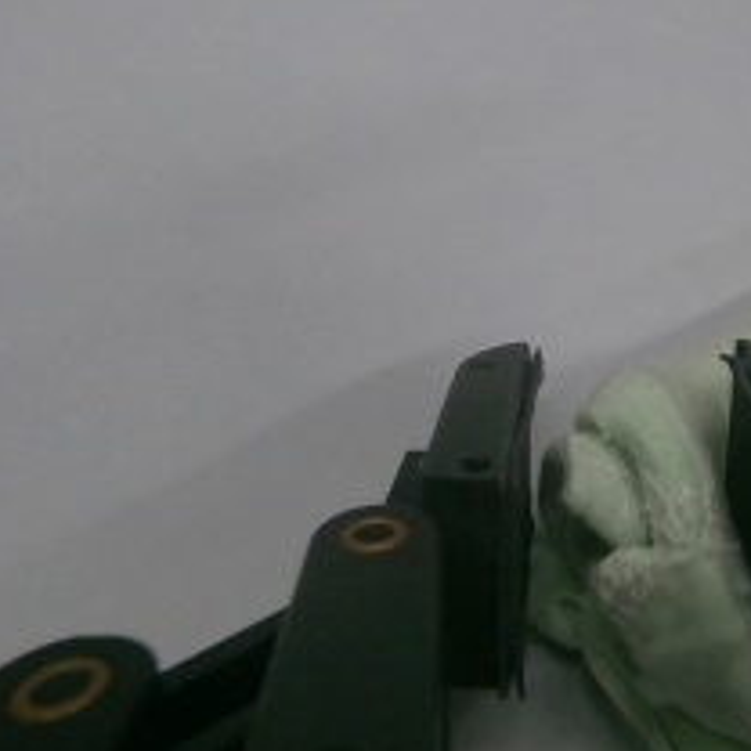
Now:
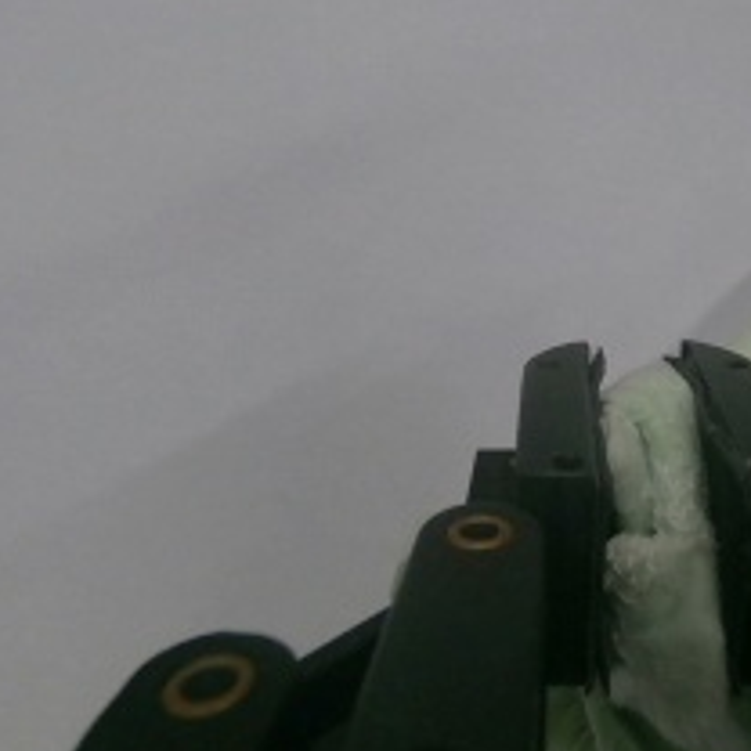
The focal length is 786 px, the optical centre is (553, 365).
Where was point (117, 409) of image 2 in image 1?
[500, 149]
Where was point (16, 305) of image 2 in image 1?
[380, 42]
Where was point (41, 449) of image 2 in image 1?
[428, 173]
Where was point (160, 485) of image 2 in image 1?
[557, 224]
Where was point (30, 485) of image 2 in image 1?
[424, 204]
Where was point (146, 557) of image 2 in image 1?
[555, 288]
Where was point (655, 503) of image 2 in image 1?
moved
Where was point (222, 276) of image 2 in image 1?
[581, 50]
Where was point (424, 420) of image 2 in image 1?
out of view
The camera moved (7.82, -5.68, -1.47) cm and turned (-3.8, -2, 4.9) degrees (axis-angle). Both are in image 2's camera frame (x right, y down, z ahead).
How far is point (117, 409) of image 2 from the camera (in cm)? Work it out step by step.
Match in image 1: (500, 149)
Lens distortion: small
Without the rotation = (500, 149) rotated by (3.8, 2, -4.9) degrees = (506, 97)
Disparity in x = 506 - 117 = 389 px
Pixels from centre = 506 - 553 = -47 px
Depth = (focal length × move right - pixels from centre × move ahead) / disparity = (786 × 7.82 - (-47) × (-1.47)) / 389 = (6146.52 - 69.09) / 389 = 6077.43 / 389 = 15.6 cm
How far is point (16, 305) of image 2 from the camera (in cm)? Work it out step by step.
Match in image 1: (380, 42)
Lens distortion: small
Without the rotation = (380, 42) rotated by (3.8, 2, -4.9) degrees = (374, -2)
Disparity in x = 374 - 16 = 358 px
Pixels from centre = 374 - 553 = -179 px
Depth = (focal length × move right - pixels from centre × move ahead) / disparity = (786 × 7.82 - (-179) × (-1.47)) / 358 = (6146.52 - 263.13) / 358 = 5883.39 / 358 = 16.4 cm
